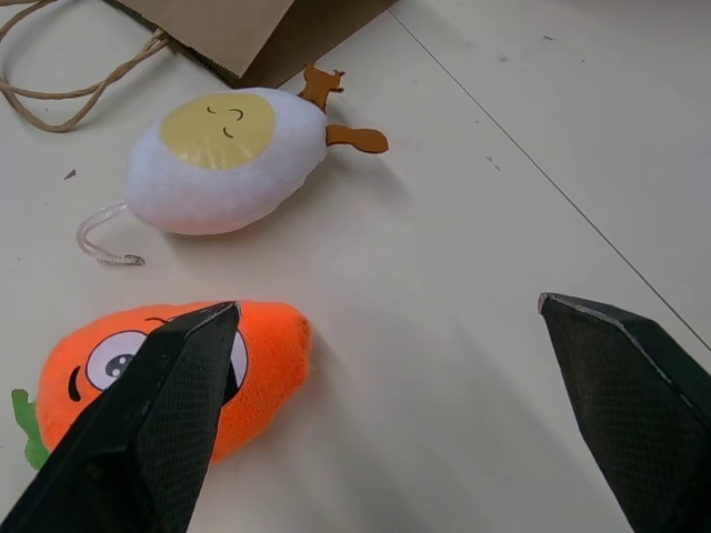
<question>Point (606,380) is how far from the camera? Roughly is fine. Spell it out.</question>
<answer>Eight centimetres</answer>
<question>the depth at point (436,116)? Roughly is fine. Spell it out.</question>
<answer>Twenty-six centimetres</answer>
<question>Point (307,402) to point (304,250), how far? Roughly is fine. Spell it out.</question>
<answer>Seven centimetres</answer>
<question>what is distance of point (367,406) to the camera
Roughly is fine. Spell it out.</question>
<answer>Eighteen centimetres</answer>
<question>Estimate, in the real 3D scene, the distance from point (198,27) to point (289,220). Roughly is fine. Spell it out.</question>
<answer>Thirteen centimetres</answer>
